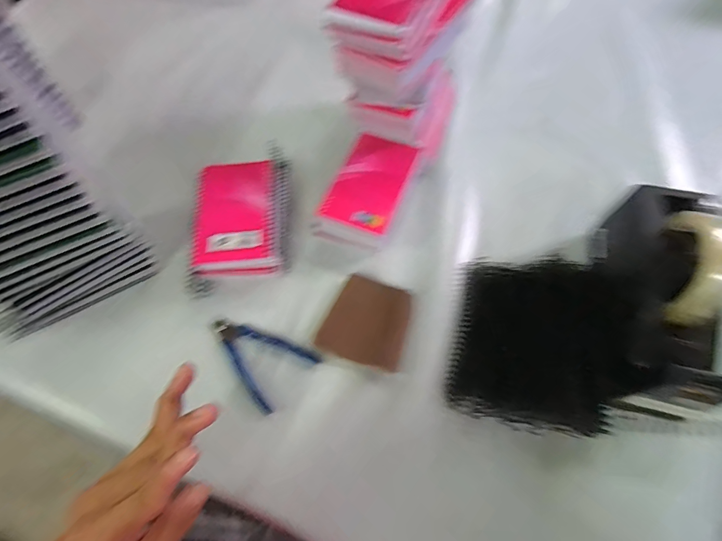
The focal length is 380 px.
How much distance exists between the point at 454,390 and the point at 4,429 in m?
1.556

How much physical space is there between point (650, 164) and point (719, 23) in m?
0.298

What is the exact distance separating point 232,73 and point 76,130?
0.777 ft

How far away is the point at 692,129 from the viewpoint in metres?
0.533

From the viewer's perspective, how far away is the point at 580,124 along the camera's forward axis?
1.897 ft

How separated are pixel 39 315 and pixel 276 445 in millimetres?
276

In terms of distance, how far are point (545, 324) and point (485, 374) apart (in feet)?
0.244

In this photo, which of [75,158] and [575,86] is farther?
[575,86]

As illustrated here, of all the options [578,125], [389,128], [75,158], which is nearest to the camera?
[389,128]

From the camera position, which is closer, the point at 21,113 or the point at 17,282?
the point at 21,113

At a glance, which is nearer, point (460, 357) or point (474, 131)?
point (460, 357)

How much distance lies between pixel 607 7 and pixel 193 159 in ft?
2.340

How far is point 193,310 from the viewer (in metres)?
0.405

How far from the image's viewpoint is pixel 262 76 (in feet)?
1.893

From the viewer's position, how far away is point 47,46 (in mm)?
649

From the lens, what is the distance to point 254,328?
399 mm

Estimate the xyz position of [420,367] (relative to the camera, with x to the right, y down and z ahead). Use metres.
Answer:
(0.059, 0.097, 0.373)

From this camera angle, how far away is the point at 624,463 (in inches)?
13.09

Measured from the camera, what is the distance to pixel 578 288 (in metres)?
0.359

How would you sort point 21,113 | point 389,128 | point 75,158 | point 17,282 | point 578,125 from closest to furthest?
point 21,113 → point 17,282 → point 389,128 → point 75,158 → point 578,125

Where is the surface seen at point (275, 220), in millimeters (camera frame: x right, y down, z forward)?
(-92, -53, 405)

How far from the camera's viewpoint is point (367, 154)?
0.444 metres

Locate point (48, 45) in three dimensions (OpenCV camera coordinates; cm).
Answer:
(-53.9, -38.8, 64.8)
